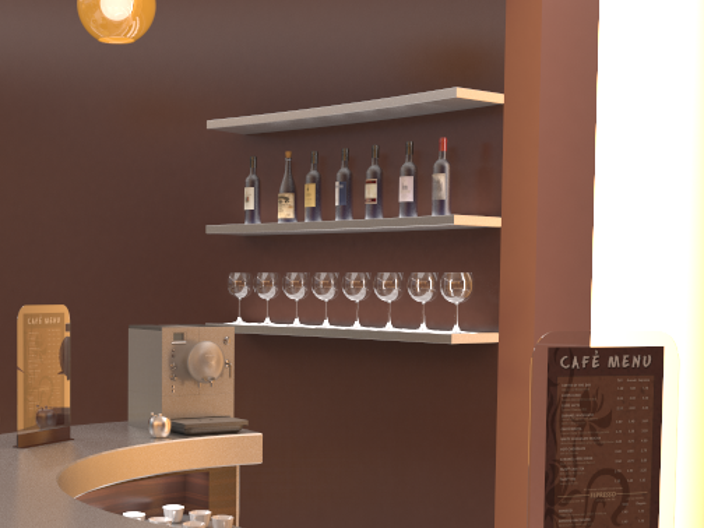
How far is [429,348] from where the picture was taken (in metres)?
4.87

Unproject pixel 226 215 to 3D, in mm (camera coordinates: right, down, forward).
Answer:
(-562, -216, 5570)

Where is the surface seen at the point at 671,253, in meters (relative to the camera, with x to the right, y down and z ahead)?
(1.23, -0.03, 4.99)

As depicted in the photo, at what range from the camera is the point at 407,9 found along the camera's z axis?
4.99m

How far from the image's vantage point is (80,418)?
235 inches

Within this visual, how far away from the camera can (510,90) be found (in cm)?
466

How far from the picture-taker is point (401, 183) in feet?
15.7

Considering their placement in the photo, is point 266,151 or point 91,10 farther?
point 266,151

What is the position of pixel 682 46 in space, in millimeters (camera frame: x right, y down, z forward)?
(1254, -823, 4986)

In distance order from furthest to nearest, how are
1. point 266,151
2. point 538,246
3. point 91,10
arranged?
point 538,246 → point 266,151 → point 91,10

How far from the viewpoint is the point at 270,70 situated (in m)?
5.45

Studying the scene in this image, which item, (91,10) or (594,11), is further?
(594,11)

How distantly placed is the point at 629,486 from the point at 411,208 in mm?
2882

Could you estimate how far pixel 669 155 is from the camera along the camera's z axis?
16.5 feet

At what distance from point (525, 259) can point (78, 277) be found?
234cm

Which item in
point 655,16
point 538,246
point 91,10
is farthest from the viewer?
point 538,246

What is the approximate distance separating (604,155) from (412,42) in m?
0.97

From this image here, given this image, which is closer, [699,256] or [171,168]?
[699,256]

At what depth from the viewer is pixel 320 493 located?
17.2ft

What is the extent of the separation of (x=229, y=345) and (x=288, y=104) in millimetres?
1625

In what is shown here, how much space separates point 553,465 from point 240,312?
3.71 meters

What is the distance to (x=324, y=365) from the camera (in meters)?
5.23

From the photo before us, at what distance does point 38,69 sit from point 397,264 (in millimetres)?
2267
